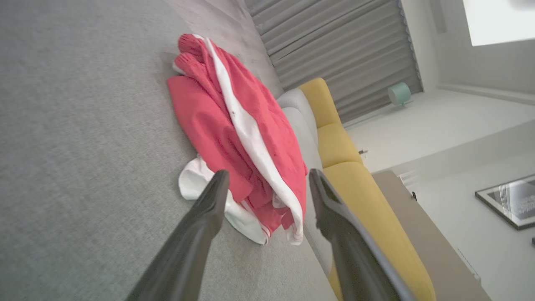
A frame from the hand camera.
Question: From end to end, how long is the garment at (244, 140), in cm? Format: JSON
Answer: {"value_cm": 26.2}

Question: How far from the camera would you say the garment at (244, 140) is, in cm? Format: JSON
Answer: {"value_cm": 22.7}

